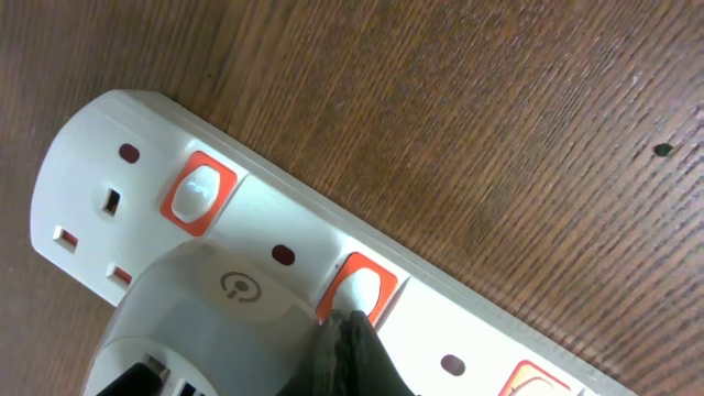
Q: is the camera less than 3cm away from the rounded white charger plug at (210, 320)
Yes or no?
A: no
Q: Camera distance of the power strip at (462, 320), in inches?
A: 3.9in
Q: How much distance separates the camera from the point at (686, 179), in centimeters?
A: 9.6cm
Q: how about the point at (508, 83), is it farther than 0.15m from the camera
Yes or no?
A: no
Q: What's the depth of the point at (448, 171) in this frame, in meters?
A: 0.112m
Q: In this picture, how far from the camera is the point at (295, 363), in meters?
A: 0.076m
